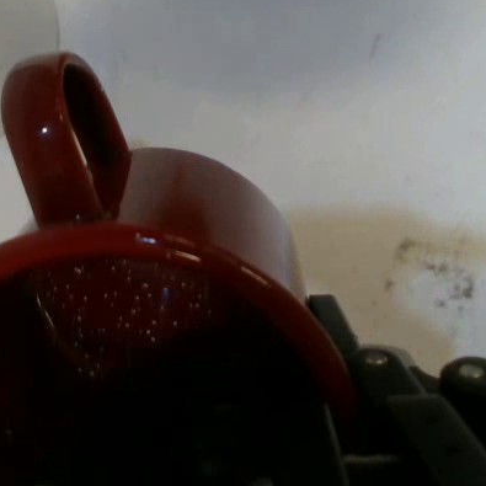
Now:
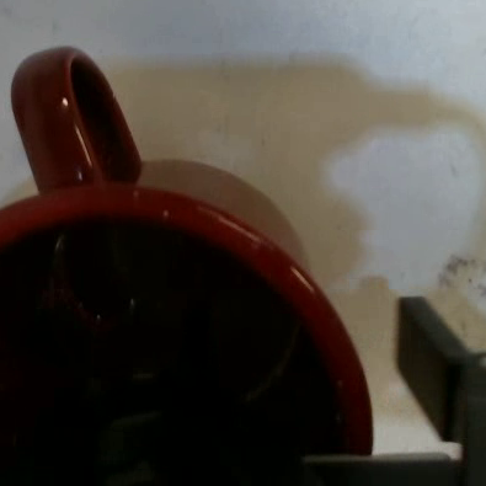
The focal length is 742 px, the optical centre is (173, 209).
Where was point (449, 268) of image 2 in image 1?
[402, 247]
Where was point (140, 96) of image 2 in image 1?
[205, 118]
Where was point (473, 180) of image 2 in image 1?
[421, 187]
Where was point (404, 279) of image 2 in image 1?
[371, 254]
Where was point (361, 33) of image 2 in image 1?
[350, 86]
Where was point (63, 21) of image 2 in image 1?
[162, 69]
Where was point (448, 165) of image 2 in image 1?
[404, 176]
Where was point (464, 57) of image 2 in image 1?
[417, 104]
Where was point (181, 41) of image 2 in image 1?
[234, 84]
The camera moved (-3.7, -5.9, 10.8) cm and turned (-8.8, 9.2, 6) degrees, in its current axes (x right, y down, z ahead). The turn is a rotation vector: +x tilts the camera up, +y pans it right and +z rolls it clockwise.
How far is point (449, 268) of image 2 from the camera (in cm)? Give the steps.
Same point in image 1: (402, 247)
Lens distortion: small
With the camera's turn undone = (402, 247) rotated by (8.8, -9.2, -6) degrees = (274, 116)
Disparity in x = 274 − 449 = -175 px
Pixels from centre = 274 − 173 = 101 px
Depth = (focal length × move right − pixels from centre × move ahead) / disparity = (742 × (-3.7) − 101 × 10.8) / (-175) = (-2745.4 − 1090.8) / (-175) = -3836.2 / (-175) = 21.9 cm
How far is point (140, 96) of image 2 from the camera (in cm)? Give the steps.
Same point in image 1: (205, 118)
Lens distortion: small
With the camera's turn undone = (205, 118) rotated by (8.8, -9.2, -6) degrees = (68, 1)
Disparity in y = 1 − 96 = -95 px
Pixels from centre = 1 − 209 = -208 px
Depth = (focal length × move down − pixels from centre × move ahead) / disparity = (742 × (-5.9) − (-208) × 10.8) / (-95) = (-4377.8 − (-2246.4)) / (-95) = -2131.4 / (-95) = 22.4 cm
